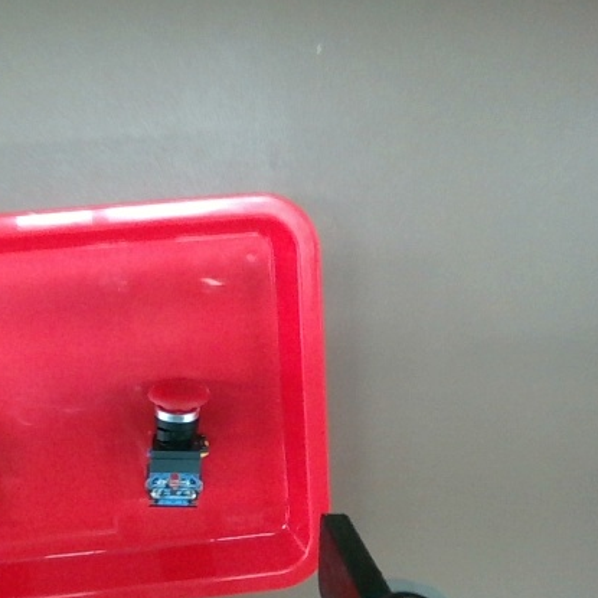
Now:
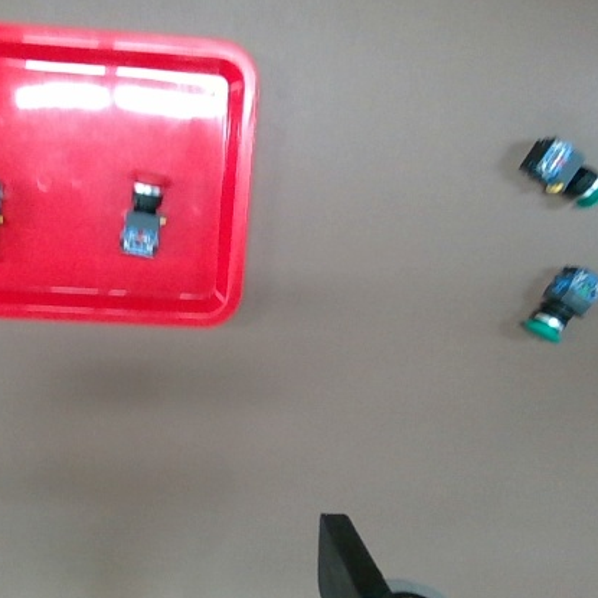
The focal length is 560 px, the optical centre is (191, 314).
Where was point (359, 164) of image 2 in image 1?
[469, 323]
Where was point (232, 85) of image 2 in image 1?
[279, 250]
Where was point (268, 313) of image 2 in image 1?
[366, 540]
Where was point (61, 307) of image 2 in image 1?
[73, 592]
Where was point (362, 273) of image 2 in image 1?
[491, 466]
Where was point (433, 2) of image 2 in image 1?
[545, 89]
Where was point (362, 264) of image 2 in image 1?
[490, 454]
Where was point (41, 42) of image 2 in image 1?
out of view
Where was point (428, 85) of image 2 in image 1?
[553, 202]
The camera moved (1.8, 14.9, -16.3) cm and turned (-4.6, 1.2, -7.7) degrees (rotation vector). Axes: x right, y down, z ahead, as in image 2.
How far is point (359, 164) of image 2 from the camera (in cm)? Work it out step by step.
Match in image 1: (469, 323)
Lens distortion: small
Without the rotation = (469, 323) rotated by (4.6, -1.2, 7.7) degrees = (454, 314)
Disparity in y = 314 - 164 = 150 px
Pixels from centre = 314 - 314 = 0 px
Depth = (focal length × move down - pixels from centre × move ahead) / disparity = (560 × 14.9 - 0 × (-16.3)) / 150 = (8344 - 0) / 150 = 8344 / 150 = 55.6 cm
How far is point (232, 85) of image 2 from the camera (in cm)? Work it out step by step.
Match in image 1: (279, 250)
Lens distortion: small
Without the rotation = (279, 250) rotated by (4.6, -1.2, 7.7) degrees = (279, 216)
Disparity in y = 216 - 85 = 131 px
Pixels from centre = 216 - 314 = -98 px
Depth = (focal length × move down - pixels from centre × move ahead) / disparity = (560 × 14.9 - (-98) × (-16.3)) / 131 = (8344 - 1597.4) / 131 = 6746.6 / 131 = 51.5 cm
